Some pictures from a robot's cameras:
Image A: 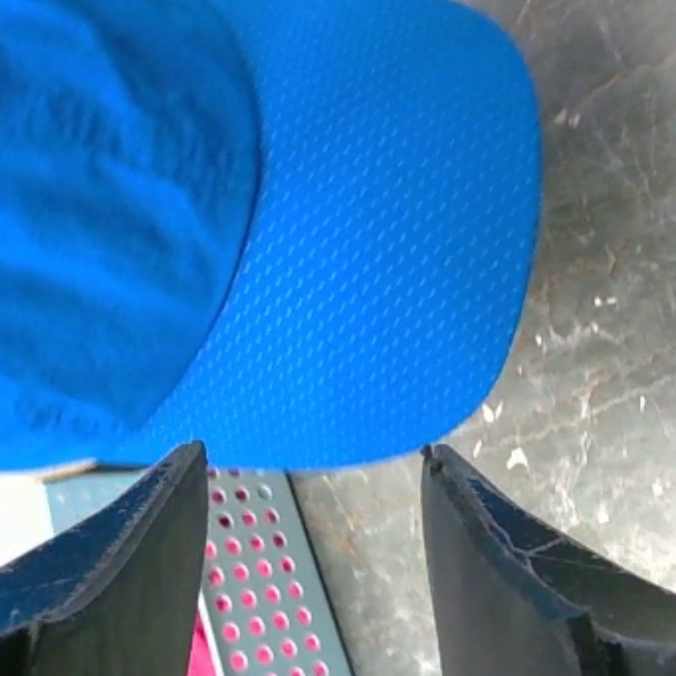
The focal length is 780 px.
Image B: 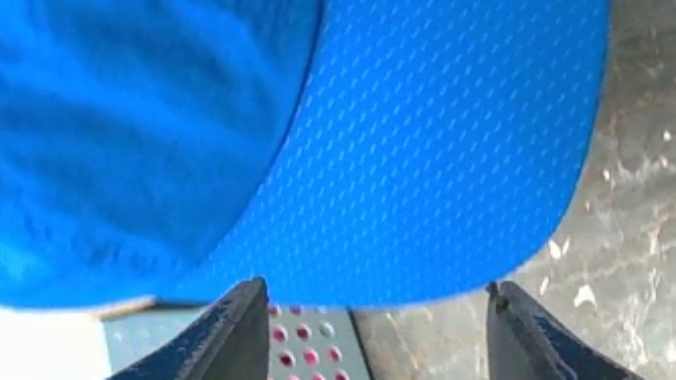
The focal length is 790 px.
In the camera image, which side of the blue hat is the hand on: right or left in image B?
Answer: Right.
